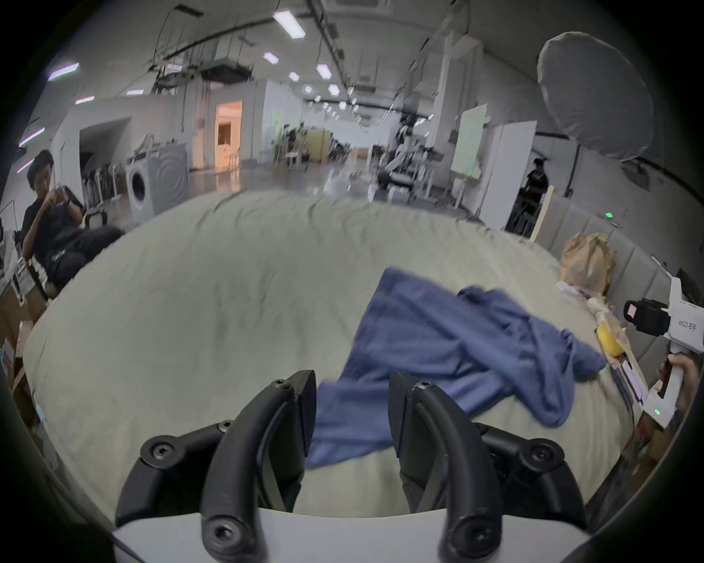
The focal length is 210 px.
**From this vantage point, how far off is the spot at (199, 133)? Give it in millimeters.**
4293

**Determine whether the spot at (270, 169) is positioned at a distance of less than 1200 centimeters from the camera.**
yes

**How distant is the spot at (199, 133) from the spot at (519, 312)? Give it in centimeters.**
807.2

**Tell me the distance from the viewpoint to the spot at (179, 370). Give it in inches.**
7.4

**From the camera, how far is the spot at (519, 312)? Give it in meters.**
0.325

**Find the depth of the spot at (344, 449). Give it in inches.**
6.4

